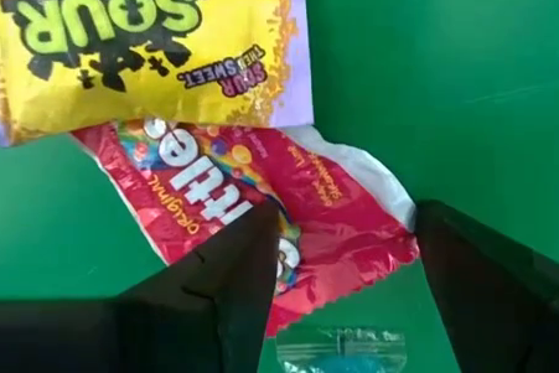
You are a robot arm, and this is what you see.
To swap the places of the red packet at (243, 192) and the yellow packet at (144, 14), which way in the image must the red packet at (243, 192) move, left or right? left
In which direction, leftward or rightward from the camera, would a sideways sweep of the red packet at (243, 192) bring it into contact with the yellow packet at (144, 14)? leftward
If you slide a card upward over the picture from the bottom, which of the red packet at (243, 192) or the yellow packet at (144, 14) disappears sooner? the red packet
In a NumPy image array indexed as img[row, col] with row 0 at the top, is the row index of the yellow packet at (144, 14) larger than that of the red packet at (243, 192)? no
